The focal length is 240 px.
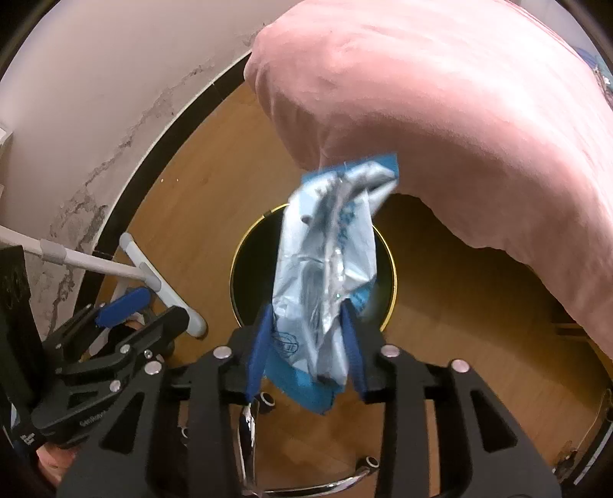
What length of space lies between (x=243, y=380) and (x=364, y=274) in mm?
73

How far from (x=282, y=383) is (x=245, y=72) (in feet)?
1.320

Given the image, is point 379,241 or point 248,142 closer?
point 379,241

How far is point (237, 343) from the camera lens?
3.18 inches

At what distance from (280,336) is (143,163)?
84.7cm

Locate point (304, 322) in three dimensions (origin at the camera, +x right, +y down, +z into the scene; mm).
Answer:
(-1, 33, 105)

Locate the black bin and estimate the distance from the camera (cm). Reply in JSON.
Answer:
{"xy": [253, 276], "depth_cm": 38.3}

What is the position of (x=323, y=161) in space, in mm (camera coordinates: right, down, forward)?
(20, -116, 284)

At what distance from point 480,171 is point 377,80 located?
132 millimetres

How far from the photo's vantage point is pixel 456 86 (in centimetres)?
14.5

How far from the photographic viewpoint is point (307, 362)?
0.359ft

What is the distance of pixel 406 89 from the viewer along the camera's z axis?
0.164 m

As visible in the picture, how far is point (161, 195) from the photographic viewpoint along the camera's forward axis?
27.23 inches

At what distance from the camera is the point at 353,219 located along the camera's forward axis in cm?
11.2

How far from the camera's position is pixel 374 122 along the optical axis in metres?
0.196

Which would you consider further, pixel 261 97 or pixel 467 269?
pixel 467 269

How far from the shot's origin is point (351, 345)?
0.285 ft

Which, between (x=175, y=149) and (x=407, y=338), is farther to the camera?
(x=175, y=149)
